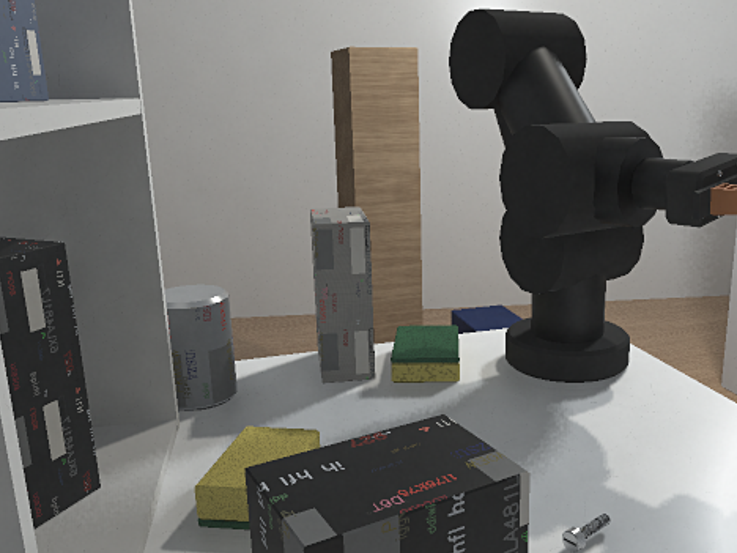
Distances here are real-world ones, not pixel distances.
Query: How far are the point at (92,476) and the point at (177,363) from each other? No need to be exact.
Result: 169 mm.
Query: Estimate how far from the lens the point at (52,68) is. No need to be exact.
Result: 615 mm.
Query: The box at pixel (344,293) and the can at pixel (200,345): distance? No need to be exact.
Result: 150 mm.
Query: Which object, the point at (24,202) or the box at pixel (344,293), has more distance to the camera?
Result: The box at pixel (344,293).
